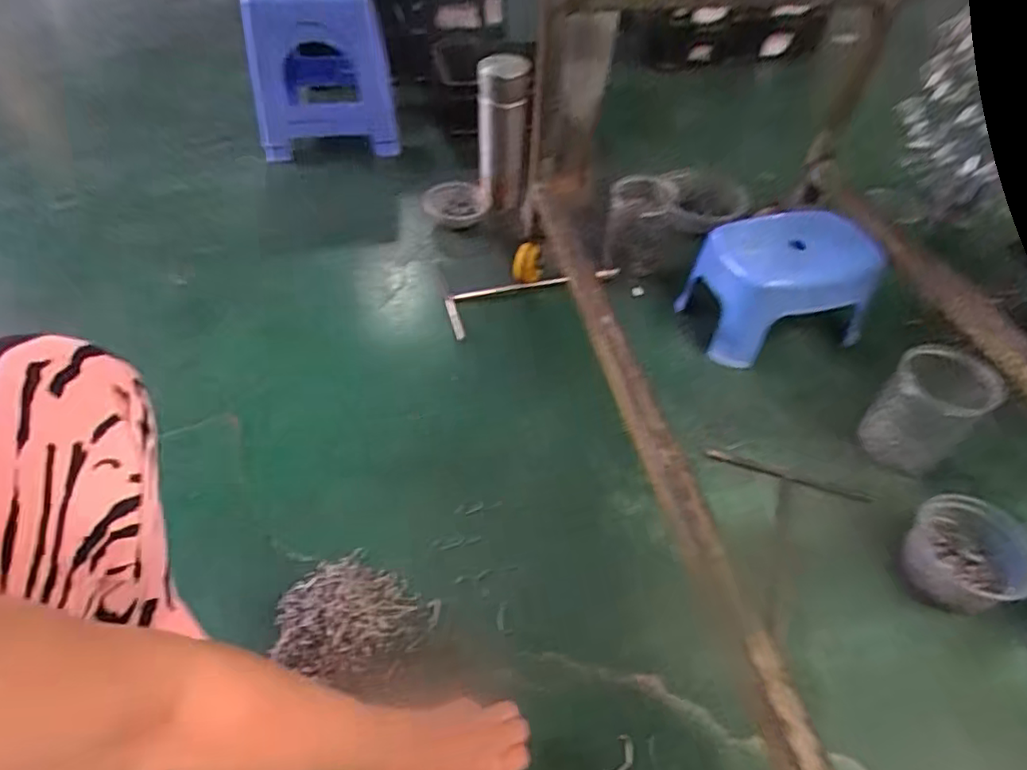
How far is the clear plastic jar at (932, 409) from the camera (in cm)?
74.4
